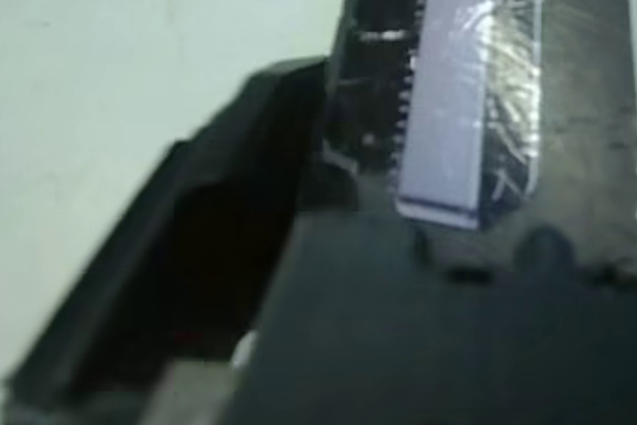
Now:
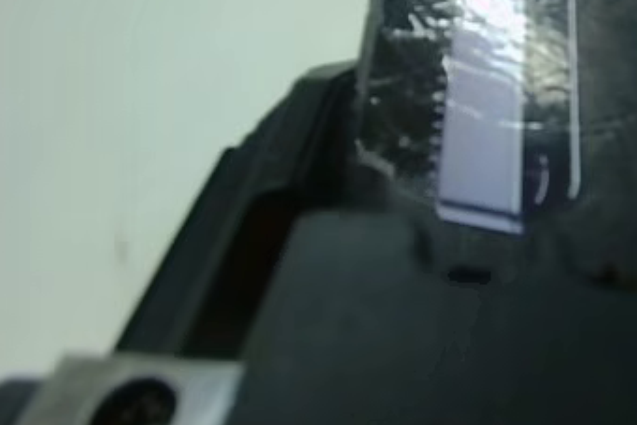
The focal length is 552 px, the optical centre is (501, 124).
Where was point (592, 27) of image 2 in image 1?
moved
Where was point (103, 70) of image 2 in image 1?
out of view
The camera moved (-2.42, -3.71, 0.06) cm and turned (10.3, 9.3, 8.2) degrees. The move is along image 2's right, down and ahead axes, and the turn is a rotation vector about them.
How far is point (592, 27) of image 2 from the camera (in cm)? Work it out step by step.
Match in image 1: it moved, so can't triangulate
Estimated depth ≈ 9.4 cm
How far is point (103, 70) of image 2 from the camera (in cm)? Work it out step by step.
Match in image 1: out of view, so can't triangulate
Estimated depth ≈ 17.4 cm
